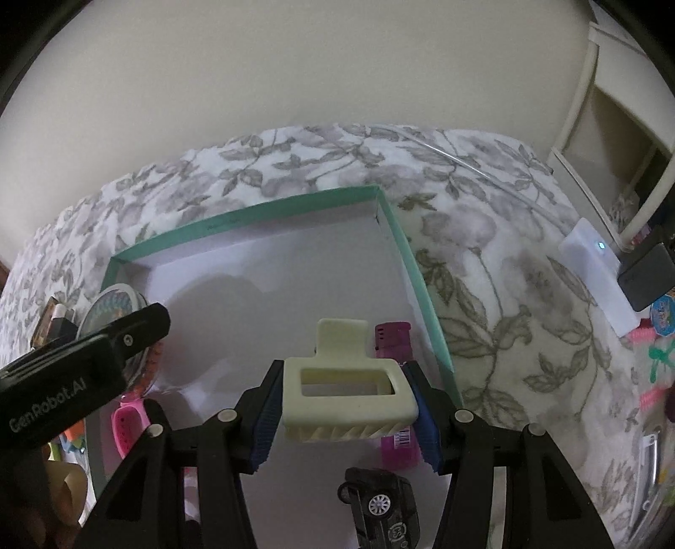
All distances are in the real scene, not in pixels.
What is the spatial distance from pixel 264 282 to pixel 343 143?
182 millimetres

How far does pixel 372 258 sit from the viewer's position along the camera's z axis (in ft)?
0.56

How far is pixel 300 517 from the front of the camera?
101mm

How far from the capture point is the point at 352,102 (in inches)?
10.24

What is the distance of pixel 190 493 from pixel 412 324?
6.81 inches

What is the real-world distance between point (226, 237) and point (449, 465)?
0.19 m

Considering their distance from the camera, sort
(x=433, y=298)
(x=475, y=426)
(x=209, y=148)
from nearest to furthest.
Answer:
(x=475, y=426), (x=433, y=298), (x=209, y=148)

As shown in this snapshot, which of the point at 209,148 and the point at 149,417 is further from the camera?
the point at 209,148

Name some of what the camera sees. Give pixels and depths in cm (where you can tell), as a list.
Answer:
- cream hair clip (348, 387)
- pink lighter (395, 338): 13.6 cm

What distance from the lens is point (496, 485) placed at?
9.8cm

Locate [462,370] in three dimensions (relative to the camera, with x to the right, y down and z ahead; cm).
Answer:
(7.1, 4.3, 13.8)

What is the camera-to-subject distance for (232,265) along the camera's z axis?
0.17m

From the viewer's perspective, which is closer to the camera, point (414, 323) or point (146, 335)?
point (146, 335)

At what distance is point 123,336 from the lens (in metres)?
0.08

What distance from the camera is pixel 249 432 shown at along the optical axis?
2.69 inches

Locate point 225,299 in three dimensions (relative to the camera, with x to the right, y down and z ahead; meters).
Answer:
(-0.078, 0.001, 0.162)

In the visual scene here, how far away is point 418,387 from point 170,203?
0.28m

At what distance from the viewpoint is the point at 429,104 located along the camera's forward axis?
0.26 m
